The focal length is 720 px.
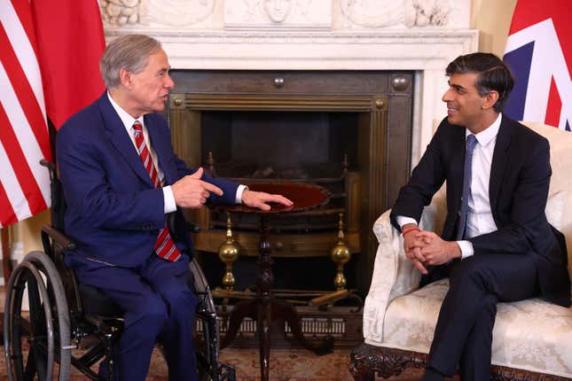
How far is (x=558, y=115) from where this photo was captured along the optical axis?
2.97 metres

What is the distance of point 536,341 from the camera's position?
211 cm

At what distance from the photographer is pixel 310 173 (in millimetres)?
3773

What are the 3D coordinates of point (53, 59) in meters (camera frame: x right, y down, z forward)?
(-0.97, -0.55, 3.02)

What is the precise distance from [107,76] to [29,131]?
94 cm

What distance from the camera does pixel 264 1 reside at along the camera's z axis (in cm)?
325

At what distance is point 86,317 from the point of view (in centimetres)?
214

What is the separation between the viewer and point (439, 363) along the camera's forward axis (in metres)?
2.13

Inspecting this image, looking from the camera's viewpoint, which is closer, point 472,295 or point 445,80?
point 472,295

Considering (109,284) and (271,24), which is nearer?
(109,284)

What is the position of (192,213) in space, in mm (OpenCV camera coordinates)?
(-474, 115, 3684)

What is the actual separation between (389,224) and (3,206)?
168 centimetres

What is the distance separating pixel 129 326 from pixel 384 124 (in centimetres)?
181

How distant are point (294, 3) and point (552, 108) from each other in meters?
1.20

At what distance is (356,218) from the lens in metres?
3.65

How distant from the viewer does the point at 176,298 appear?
7.16 ft

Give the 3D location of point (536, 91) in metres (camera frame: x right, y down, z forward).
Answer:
(1.04, -0.41, 3.00)

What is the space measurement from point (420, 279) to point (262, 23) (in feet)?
4.70

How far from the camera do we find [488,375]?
84.1 inches

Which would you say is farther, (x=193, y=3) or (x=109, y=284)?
(x=193, y=3)

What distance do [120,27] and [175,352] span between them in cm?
170
